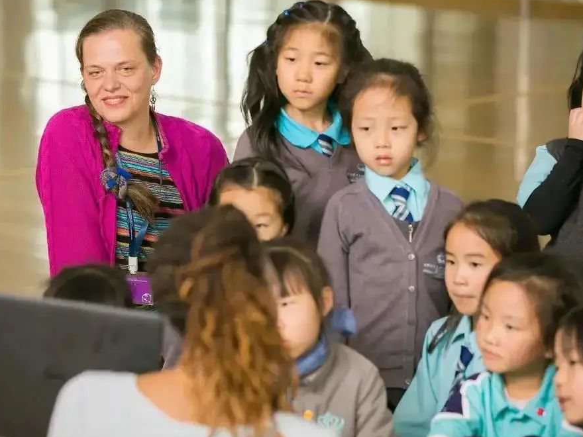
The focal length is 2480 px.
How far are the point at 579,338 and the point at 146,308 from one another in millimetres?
1996

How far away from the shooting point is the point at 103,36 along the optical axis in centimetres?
762

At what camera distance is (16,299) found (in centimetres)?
488

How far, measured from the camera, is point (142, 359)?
4862 millimetres

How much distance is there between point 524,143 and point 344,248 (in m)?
8.51

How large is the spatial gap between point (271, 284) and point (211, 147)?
11.9ft

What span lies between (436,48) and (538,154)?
13.3 meters

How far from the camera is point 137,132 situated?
25.4 ft

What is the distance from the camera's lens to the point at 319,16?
7.85 meters

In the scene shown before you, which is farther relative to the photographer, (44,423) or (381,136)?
(381,136)

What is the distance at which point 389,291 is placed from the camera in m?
7.18

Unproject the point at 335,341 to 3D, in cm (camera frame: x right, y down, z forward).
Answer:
(11, 32, 636)

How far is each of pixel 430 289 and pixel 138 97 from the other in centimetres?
113

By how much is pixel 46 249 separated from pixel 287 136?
4.37 metres

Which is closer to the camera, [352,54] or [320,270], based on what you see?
[320,270]

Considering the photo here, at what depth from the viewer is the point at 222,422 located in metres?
4.28

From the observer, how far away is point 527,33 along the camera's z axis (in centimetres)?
2274

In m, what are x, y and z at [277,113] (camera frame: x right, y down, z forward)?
(-0.05, -0.34, 8.05)

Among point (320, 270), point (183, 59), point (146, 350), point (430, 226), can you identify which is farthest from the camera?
point (183, 59)

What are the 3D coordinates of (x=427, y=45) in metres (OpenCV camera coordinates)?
(1.19, -1.51, 21.61)

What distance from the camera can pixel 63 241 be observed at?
752cm

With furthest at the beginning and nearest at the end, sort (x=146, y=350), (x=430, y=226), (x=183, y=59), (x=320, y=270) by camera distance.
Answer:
(x=183, y=59)
(x=430, y=226)
(x=320, y=270)
(x=146, y=350)

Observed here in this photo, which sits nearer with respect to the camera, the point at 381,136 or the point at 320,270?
the point at 320,270
